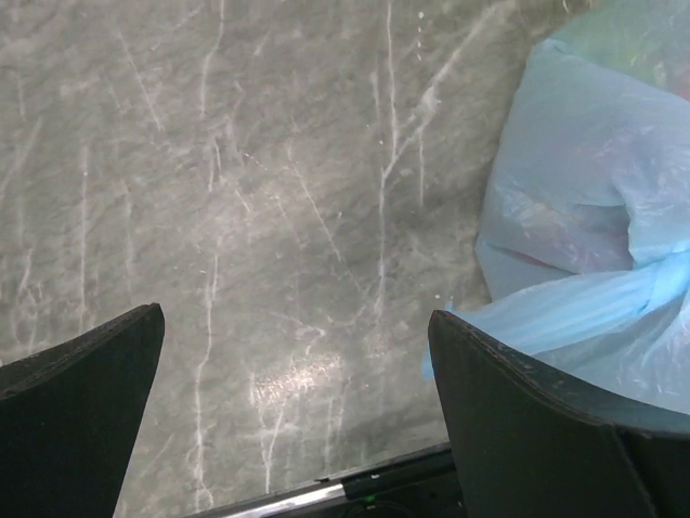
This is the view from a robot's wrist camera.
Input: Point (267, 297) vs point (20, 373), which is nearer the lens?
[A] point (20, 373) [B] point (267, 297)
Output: [A]
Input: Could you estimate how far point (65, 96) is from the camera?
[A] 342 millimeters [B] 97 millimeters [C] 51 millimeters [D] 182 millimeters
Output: [A]
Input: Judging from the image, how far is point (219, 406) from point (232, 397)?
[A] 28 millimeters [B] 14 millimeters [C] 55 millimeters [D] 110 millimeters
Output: [B]
